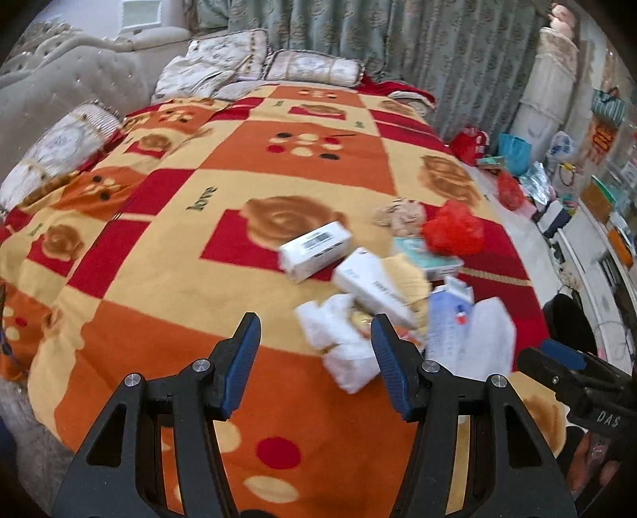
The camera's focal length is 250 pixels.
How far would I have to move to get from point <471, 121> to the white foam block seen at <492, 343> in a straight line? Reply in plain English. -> Straight-line distance, point <471, 121> to the white foam block seen at <492, 343>: 2410 mm.
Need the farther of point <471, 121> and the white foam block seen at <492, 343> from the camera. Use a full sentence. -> Of point <471, 121> and the white foam block seen at <492, 343>, the more distant from the viewpoint is point <471, 121>.
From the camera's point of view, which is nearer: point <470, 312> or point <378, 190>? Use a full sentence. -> Between point <470, 312> and point <378, 190>, the one more in the foreground is point <470, 312>.
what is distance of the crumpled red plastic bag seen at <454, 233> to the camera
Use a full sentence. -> The crumpled red plastic bag seen at <454, 233> appears at a camera distance of 198 mm.
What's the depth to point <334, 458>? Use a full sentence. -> From the lens, point <334, 458> is about 141 mm away.
